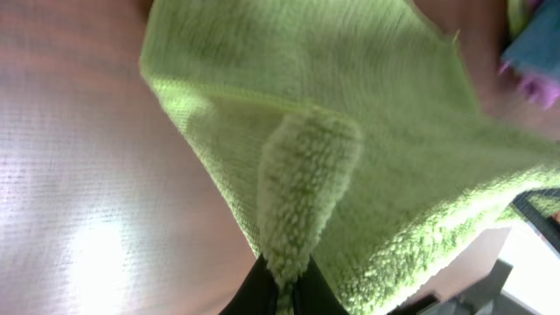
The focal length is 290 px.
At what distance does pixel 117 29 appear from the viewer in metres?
0.155

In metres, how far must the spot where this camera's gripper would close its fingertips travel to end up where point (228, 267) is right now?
0.192

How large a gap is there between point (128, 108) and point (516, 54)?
0.463 meters

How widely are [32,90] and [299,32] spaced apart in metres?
0.166

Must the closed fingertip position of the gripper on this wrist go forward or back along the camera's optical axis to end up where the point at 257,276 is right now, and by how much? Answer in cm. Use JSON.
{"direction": "back", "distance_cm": 2.6}

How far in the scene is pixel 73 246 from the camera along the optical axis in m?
0.185

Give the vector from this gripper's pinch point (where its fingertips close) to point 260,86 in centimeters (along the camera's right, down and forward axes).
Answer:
(-1.4, -8.1, 9.3)

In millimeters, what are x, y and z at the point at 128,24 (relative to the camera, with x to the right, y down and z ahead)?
(-86, -74, 157)

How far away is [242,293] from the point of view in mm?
62

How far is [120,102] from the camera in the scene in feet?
0.555

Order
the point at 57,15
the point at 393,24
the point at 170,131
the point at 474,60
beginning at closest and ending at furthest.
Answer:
the point at 57,15
the point at 170,131
the point at 393,24
the point at 474,60

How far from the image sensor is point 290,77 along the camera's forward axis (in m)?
0.205

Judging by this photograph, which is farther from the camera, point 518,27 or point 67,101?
point 518,27

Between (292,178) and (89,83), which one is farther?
(89,83)

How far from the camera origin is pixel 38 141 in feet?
0.508

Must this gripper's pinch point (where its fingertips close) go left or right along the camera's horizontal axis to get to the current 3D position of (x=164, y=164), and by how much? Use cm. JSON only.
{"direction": "left", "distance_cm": 8.2}

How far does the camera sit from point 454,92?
1.068ft

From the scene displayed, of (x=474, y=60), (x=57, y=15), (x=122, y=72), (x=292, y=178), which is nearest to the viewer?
(x=292, y=178)

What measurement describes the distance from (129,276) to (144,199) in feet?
0.222

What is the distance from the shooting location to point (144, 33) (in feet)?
0.533

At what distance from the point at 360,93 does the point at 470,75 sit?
217 millimetres

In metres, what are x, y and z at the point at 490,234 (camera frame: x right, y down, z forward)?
(0.505, 0.187, 0.683)

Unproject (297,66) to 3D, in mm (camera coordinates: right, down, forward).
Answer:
(11, -67, 210)

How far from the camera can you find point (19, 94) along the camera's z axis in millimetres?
144

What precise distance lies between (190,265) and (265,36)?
0.194m

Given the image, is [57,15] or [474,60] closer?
[57,15]

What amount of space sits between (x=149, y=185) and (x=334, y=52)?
0.577 feet
